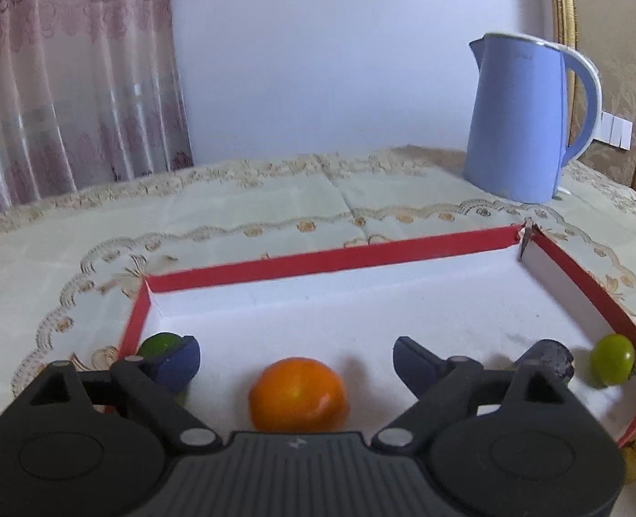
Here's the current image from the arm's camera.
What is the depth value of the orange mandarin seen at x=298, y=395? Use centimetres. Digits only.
13.4
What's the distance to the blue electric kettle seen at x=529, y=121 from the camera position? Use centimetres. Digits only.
35.3
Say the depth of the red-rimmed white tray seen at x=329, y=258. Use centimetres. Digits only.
23.2
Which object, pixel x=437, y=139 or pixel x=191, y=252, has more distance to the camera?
pixel x=437, y=139
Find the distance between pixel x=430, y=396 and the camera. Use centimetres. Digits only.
7.6
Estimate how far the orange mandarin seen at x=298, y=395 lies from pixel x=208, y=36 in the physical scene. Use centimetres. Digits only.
118.5
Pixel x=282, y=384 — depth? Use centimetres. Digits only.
13.8
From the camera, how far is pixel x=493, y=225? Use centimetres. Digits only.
33.8
